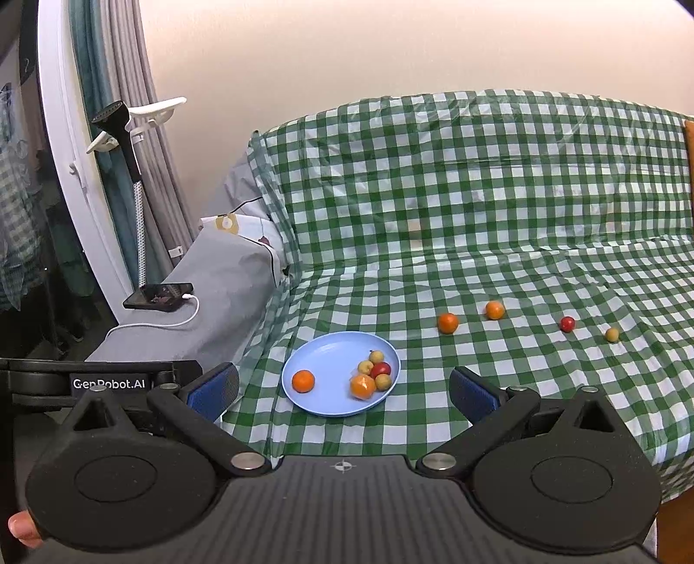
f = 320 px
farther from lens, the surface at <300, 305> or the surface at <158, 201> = surface at <158, 201>
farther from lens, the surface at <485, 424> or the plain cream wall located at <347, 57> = plain cream wall located at <347, 57>
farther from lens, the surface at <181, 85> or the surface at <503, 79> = surface at <181, 85>
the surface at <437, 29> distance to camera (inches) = 28.1
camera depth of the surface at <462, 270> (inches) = 29.0
